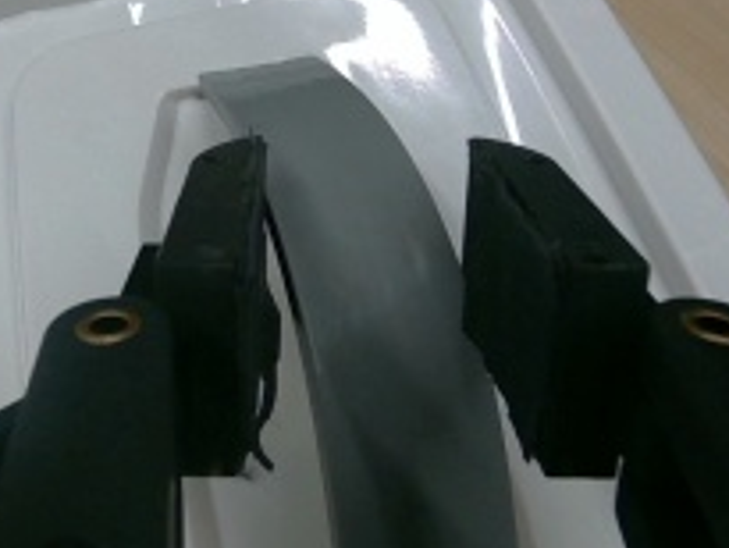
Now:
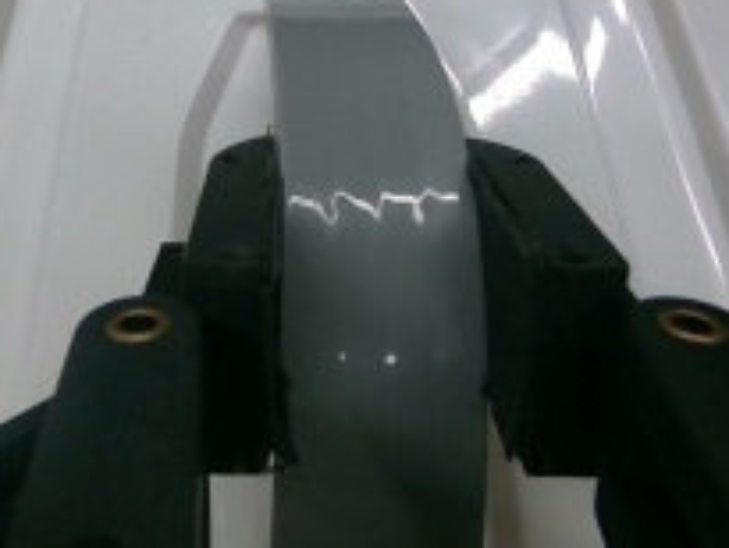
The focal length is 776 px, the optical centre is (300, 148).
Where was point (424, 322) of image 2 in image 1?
moved
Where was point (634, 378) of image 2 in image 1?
on the gripper
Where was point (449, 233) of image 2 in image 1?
moved
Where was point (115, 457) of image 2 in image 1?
on the gripper
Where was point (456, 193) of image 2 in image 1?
moved
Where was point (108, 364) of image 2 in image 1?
on the gripper
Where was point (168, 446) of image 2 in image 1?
on the gripper
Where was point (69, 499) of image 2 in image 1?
on the gripper
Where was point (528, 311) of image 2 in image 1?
on the gripper
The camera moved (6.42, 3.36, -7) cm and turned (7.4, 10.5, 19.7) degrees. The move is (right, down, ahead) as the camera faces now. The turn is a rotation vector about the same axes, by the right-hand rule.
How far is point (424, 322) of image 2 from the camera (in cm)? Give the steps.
Same point in image 1: it moved, so can't triangulate
Estimated depth ≈ 8.5 cm
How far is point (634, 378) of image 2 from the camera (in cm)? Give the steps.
Same point in image 1: it moves with the camera, so can't triangulate
Estimated depth ≈ 6.8 cm
